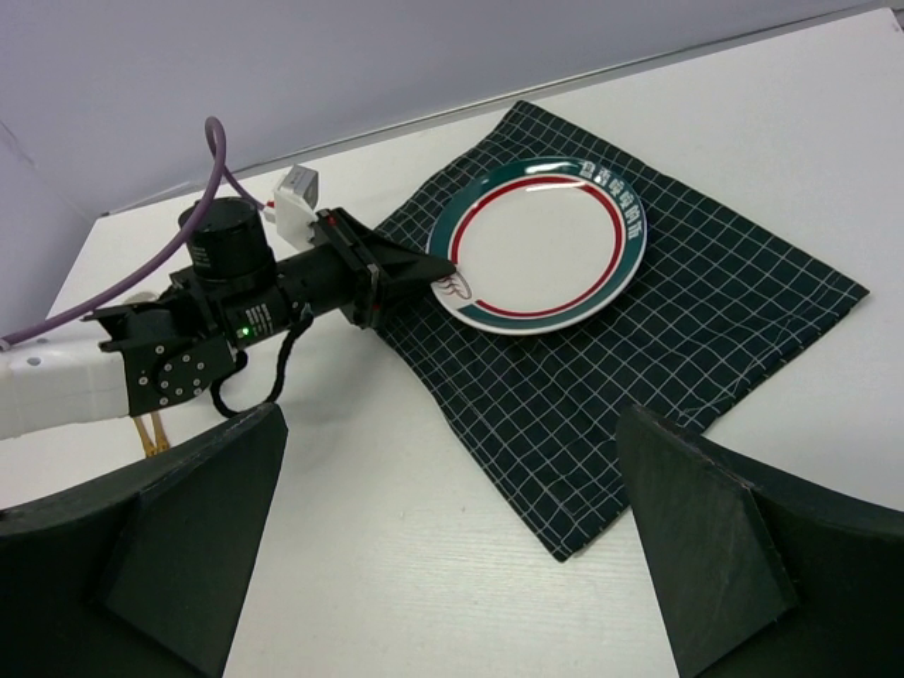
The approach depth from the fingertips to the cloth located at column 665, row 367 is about 178 millimeters.
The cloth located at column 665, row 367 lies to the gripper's right.
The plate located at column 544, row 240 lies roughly 396 millimeters from the fingertips.
